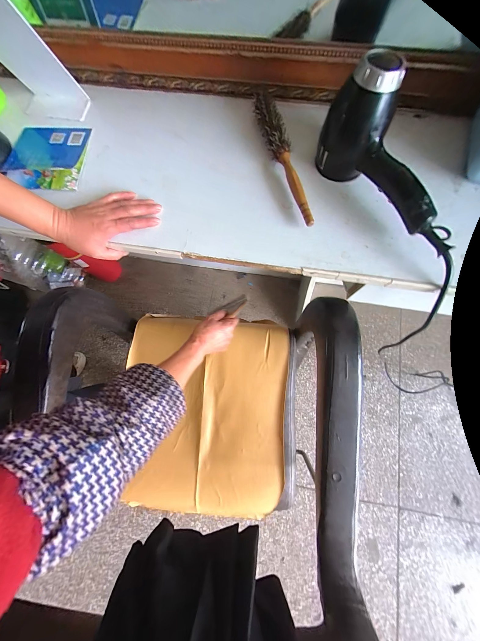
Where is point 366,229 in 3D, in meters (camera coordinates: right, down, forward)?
(0.200, -0.143, 0.360)

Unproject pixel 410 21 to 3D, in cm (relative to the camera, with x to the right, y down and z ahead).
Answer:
(38.8, -68.0, 51.8)

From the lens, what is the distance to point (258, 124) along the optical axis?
1.291ft

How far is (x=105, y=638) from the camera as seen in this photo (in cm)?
27.8

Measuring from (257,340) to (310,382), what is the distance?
0.535 meters

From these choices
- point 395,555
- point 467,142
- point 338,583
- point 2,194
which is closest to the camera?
point 2,194

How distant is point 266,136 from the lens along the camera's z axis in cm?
38.3

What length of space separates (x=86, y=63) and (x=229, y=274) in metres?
0.793

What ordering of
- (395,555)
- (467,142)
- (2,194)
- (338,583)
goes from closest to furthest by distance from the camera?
(2,194)
(338,583)
(467,142)
(395,555)

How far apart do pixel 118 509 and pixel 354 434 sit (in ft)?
3.475

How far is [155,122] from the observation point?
0.433 metres

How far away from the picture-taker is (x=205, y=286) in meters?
1.128

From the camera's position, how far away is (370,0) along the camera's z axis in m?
0.384

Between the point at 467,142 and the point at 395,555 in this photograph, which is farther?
the point at 395,555

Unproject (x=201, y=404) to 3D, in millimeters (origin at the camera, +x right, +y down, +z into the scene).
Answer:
(-98, 217, 588)

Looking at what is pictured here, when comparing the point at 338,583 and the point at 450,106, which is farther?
the point at 450,106

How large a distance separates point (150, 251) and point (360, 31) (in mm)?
599

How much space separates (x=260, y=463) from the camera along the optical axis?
0.546 metres

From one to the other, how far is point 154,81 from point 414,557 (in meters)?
1.655

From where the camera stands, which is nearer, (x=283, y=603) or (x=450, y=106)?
(x=283, y=603)

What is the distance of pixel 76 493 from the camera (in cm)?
17.6

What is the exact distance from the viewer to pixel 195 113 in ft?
1.423

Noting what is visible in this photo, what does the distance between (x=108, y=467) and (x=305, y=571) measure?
1124mm
